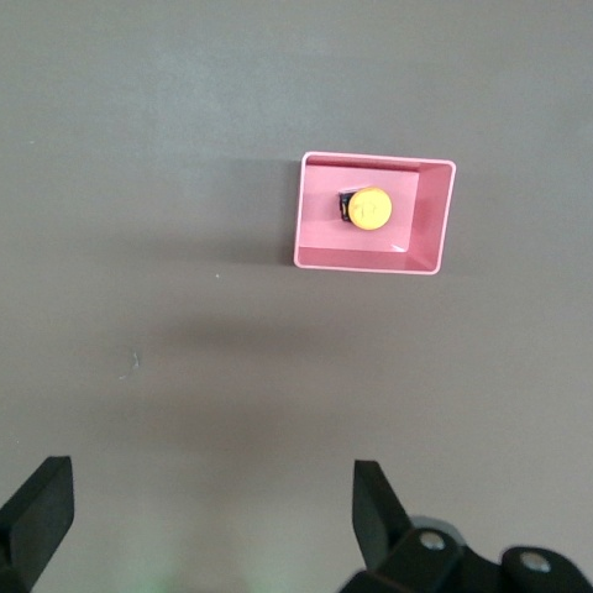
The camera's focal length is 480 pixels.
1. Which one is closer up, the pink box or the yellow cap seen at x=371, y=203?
the yellow cap
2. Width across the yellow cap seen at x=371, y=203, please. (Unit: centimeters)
approximately 3.9 centimeters
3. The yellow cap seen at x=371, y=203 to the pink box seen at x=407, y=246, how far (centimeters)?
approximately 11.8 centimeters
